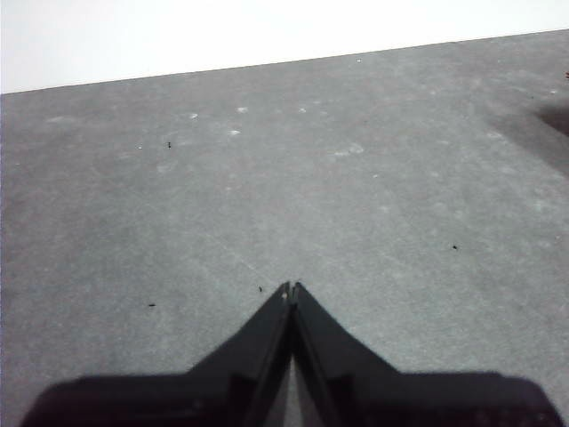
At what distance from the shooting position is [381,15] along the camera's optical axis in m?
0.713

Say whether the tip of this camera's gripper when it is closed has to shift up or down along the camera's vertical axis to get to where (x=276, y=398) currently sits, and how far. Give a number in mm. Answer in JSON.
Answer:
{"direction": "down", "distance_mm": 20}

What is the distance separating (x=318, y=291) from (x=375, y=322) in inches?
1.72

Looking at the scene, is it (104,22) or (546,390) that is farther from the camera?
(104,22)

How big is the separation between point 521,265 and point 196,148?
13.49 inches

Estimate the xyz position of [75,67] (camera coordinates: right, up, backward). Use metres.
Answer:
(-0.352, 0.239, -0.660)

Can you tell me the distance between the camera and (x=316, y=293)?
0.273m

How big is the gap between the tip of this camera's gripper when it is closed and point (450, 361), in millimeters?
141

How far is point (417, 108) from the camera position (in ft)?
1.710

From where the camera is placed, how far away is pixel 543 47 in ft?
2.318

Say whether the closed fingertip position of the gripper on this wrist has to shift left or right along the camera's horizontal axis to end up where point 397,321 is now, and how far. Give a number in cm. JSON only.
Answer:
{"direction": "right", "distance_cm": 6.6}

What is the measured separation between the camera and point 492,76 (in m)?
0.600

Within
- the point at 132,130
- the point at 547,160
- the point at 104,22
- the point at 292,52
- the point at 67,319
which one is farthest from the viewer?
the point at 292,52

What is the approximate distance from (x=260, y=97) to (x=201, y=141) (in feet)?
0.498

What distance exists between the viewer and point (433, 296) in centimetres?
26.6

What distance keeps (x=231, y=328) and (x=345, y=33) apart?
0.623 metres

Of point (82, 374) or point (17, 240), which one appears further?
point (17, 240)

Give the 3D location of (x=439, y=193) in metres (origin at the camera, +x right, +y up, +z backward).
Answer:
(0.133, 0.019, -0.362)

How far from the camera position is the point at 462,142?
1.439 ft

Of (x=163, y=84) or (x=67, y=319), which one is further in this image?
(x=163, y=84)

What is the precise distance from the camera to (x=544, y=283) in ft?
0.886

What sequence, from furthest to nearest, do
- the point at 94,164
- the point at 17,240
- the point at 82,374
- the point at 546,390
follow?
the point at 94,164 > the point at 17,240 > the point at 82,374 > the point at 546,390

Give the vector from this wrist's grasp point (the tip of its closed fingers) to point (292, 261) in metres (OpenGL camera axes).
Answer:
(0.001, -0.008, -0.168)

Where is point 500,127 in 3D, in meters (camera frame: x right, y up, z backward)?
(0.239, 0.099, -0.464)

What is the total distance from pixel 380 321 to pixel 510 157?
0.849 feet

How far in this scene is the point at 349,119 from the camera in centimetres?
50.7

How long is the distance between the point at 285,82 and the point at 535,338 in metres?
0.510
